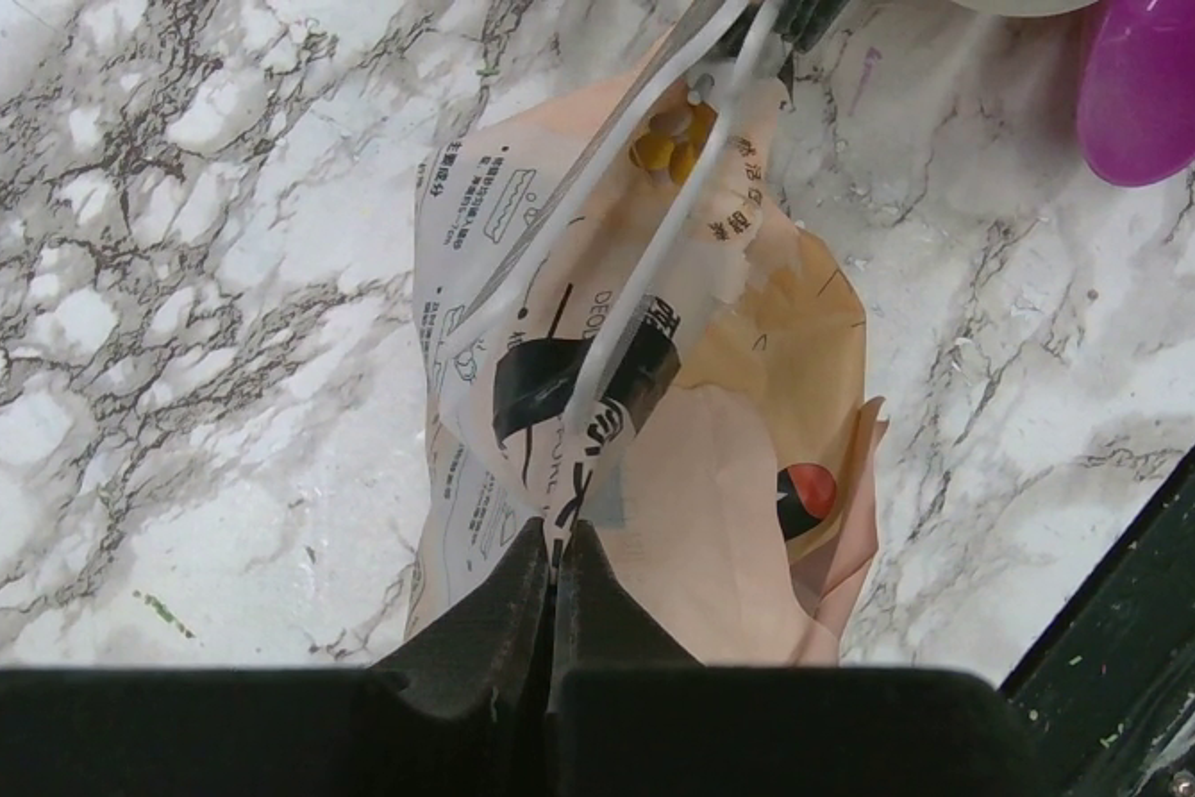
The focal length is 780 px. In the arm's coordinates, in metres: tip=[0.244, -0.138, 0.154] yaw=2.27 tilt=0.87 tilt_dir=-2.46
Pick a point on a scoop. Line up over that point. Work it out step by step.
Scoop: at (1172, 49)
Where the gripper would land: (567, 488)
Gap right in the picture ≈ 0.195 m
Gap up in the picture ≈ 0.142 m
Picture right, in the arm's axes = (cos(yaw), sin(yaw)) = (cos(2.27), sin(2.27)) = (-0.644, 0.765)
Picture up, in the arm's axes = (-sin(yaw), cos(yaw)) = (-0.765, -0.644)
Move = gap right * picture right + gap up * picture up = 0.195 * (-0.644, 0.765) + 0.142 * (-0.765, -0.644) = (-0.234, 0.058) m
Goal = tip + move = (0.244, -0.138) + (-0.234, 0.058) = (0.010, -0.080) m
Distance to move = sqrt((-0.234)^2 + 0.058^2) = 0.241 m
Lined up before the move (within 0.02 m)? 0.241 >= 0.02, so no
